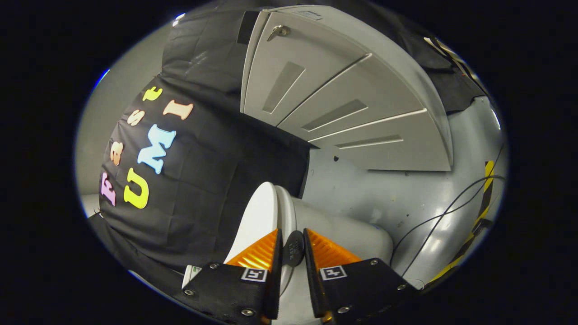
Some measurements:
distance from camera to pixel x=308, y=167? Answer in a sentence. The depth of pixel x=308, y=167 is 109.6cm.
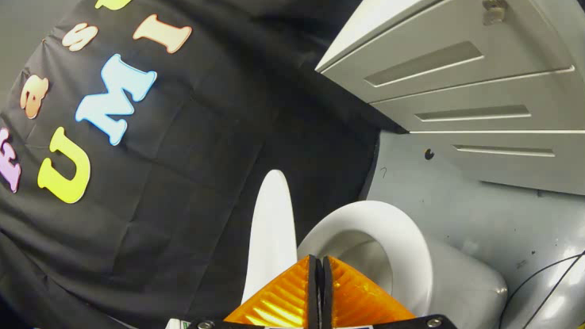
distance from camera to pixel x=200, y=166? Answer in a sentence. The depth of pixel x=200, y=166 is 91.9cm.
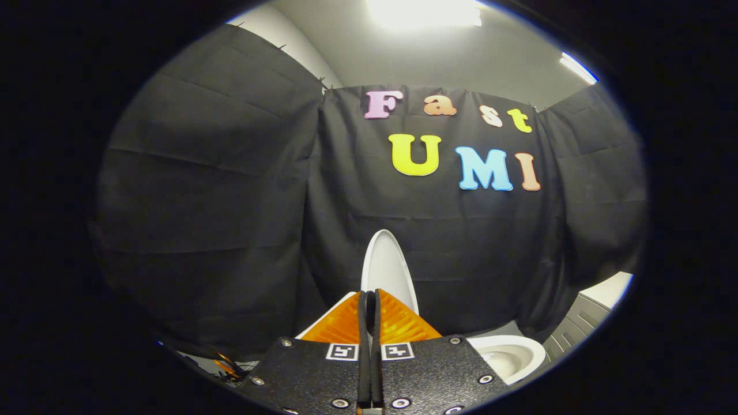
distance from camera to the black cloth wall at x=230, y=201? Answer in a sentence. The depth of the black cloth wall at x=230, y=201 is 57.8cm.
